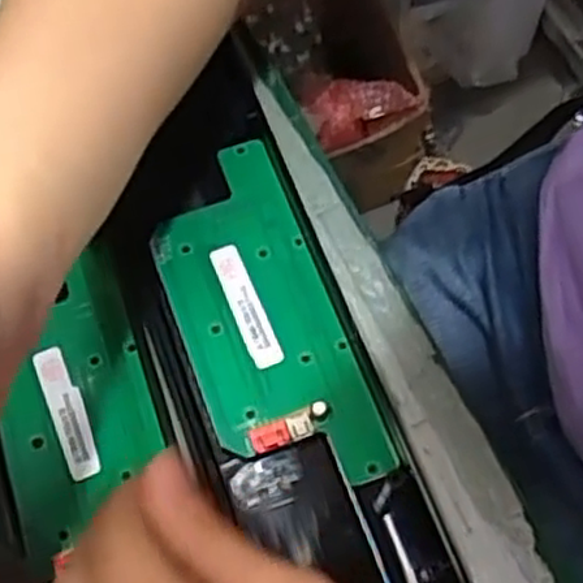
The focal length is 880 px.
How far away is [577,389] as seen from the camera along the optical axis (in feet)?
1.422

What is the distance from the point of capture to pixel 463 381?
1.520ft

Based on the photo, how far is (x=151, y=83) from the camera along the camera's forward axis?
261 millimetres

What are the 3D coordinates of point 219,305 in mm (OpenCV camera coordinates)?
(-26, 5, 317)

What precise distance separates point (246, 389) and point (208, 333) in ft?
0.081

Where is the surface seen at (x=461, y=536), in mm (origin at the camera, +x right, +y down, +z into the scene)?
(58, 84, 297)

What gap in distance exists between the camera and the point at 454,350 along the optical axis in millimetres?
477

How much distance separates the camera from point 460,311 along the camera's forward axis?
488 millimetres

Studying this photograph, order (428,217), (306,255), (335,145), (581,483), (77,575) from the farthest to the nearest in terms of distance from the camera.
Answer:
(335,145)
(428,217)
(581,483)
(306,255)
(77,575)

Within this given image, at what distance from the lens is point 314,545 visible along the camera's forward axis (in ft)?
0.960

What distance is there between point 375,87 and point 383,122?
0.046 meters

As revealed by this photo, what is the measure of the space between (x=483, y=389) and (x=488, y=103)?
2.830 feet

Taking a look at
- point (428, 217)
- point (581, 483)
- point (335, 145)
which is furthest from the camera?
point (335, 145)

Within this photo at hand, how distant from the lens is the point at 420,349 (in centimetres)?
32.4

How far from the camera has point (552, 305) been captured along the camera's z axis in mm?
452

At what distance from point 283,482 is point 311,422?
2.4cm

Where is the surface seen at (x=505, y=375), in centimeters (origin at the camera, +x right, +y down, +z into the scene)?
(11.3, 4.4, 46.0)

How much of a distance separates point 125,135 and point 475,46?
95.4cm

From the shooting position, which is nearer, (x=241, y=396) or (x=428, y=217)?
(x=241, y=396)

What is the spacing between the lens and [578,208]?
0.445 metres

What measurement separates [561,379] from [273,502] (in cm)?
20.5

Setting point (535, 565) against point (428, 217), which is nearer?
point (535, 565)

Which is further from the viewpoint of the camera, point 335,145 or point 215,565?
point 335,145
